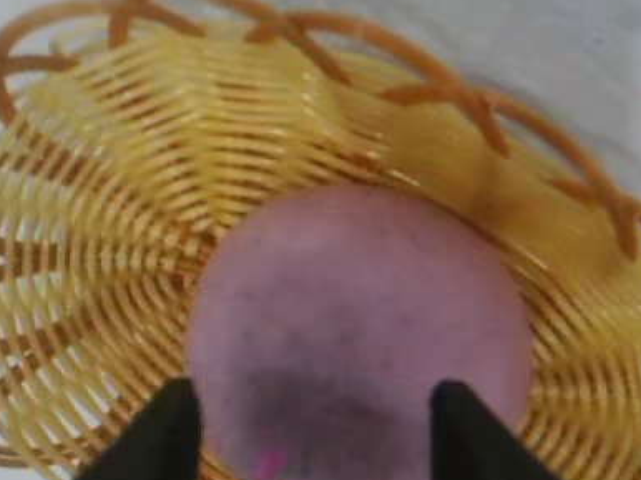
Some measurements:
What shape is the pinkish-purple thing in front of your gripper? Rounded, roughly oval
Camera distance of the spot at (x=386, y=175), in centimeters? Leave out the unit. 16.0
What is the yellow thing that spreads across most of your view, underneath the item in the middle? It is a woven wicker-style basket.
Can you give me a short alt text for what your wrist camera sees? Pinkish-purple item in a yellow woven basket
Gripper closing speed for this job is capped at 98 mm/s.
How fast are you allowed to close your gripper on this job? At most 98 mm/s
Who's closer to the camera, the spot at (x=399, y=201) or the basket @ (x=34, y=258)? spot at (x=399, y=201)
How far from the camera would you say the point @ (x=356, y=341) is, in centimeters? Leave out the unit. 13.9
